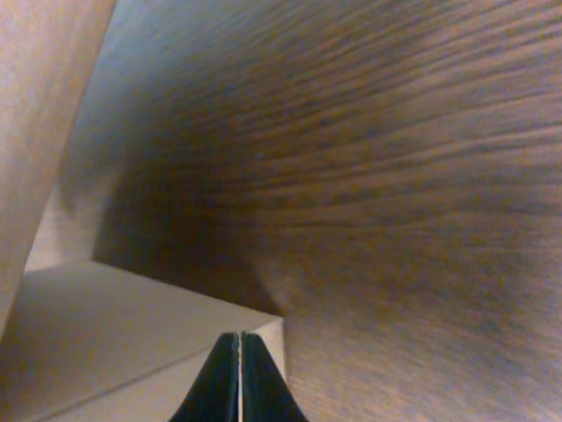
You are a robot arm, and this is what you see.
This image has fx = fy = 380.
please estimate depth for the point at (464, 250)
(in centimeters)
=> 9.9 cm.
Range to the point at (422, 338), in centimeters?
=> 10.9 cm.
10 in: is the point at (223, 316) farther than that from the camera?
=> No.
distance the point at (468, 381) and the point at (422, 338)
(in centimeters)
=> 1.4 cm.
